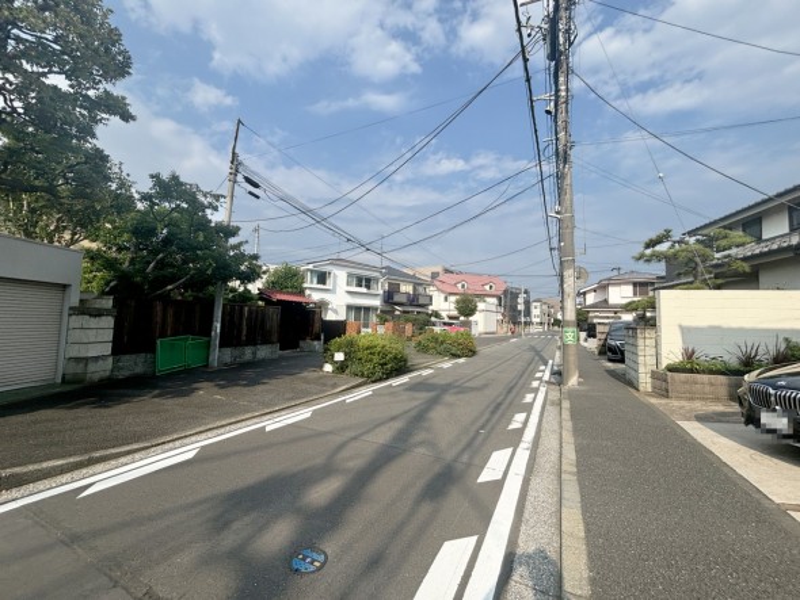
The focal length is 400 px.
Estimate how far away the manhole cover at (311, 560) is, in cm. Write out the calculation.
Opposite edges: (290, 560), (327, 560)
True size ~ 26.0 cm
Apparent size = 327 - 290 = 37 px
Depth = focal length * true size / apparent size = 400 * 26.0 / 37 = 281.1 cm
